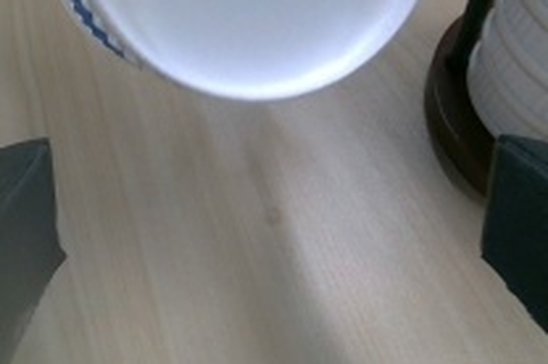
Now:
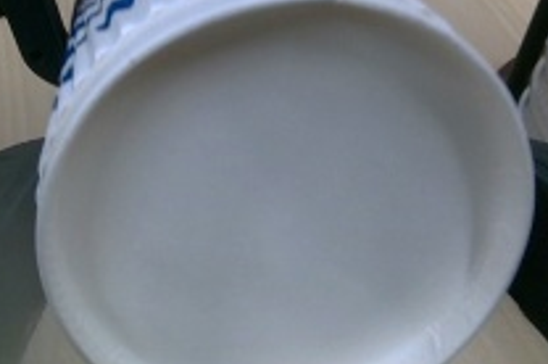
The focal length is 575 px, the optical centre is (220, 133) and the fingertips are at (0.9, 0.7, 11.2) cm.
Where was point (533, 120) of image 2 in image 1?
[484, 70]
